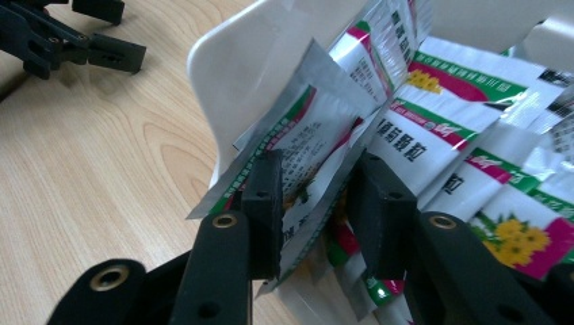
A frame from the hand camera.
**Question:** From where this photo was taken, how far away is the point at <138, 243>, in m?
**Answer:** 0.175

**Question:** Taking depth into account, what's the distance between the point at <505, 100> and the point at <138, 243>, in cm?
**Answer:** 20.2

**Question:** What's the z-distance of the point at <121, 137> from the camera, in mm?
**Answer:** 220

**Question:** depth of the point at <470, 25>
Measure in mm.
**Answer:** 142

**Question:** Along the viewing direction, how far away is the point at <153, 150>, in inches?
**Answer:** 8.2

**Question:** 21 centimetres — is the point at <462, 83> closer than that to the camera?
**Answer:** Yep.

